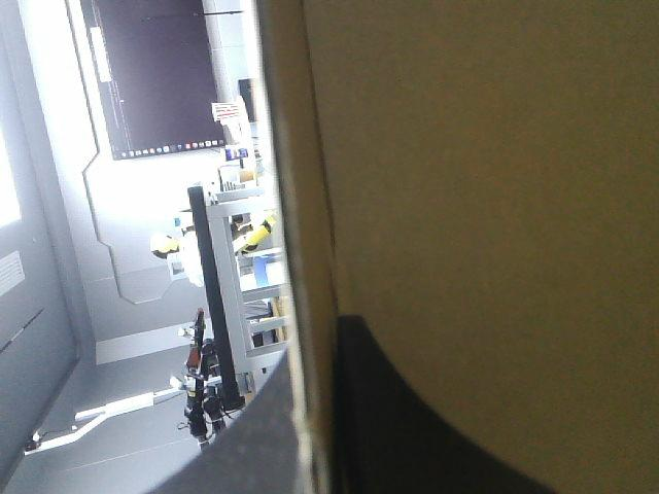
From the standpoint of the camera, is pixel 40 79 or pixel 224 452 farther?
pixel 40 79

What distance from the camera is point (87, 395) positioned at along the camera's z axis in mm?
4720

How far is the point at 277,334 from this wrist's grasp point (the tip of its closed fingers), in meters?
2.773

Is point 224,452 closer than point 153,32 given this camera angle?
Yes

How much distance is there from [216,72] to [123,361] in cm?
305.7

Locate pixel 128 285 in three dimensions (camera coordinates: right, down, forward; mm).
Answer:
(-1991, 652, 5172)

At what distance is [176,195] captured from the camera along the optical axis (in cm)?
509.9

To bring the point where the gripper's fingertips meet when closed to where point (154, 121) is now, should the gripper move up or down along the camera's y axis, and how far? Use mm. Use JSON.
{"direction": "up", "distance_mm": 982}

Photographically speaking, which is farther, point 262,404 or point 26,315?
point 26,315

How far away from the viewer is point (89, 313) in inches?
201.75

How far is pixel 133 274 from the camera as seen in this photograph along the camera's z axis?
5.160 m

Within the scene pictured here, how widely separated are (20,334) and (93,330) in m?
1.130

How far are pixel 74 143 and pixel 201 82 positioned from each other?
1306mm

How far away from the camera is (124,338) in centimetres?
523.8

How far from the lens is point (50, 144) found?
476.4cm

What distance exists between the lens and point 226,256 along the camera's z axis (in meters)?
1.914

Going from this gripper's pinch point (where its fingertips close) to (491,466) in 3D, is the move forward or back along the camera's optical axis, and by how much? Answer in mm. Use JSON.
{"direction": "back", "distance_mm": 58}

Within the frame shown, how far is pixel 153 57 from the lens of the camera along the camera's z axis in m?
4.781

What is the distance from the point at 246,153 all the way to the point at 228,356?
81.12 inches

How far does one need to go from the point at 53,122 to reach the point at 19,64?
1.806ft

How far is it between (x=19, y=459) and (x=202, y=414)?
2.787 metres

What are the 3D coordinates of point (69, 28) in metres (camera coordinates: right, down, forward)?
(-2.277, -1.721, 4.582)

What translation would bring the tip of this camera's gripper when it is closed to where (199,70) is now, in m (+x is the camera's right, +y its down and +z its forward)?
(-1.207, -1.475, 4.770)

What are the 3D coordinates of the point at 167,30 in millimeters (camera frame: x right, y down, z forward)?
(-1465, -1773, 4759)

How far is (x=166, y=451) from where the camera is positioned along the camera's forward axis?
3646 mm
